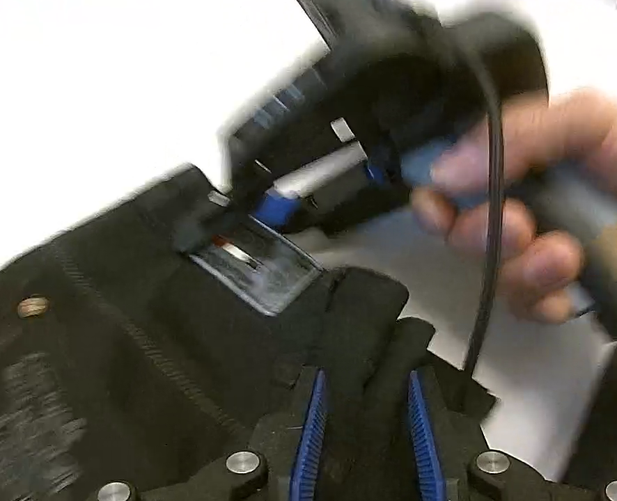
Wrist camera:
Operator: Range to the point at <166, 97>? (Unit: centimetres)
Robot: I'd estimate 39.6 centimetres.
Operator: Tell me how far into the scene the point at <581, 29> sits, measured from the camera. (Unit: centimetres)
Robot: I'd estimate 58.7 centimetres.
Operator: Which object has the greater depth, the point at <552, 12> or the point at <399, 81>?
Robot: The point at <552, 12> is further.
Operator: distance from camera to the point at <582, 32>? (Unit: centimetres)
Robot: It's 57.4 centimetres away.
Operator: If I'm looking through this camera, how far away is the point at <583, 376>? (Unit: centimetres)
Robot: Roughly 19.4 centimetres.
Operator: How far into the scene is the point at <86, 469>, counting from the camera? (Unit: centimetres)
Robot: Maybe 14.5 centimetres.
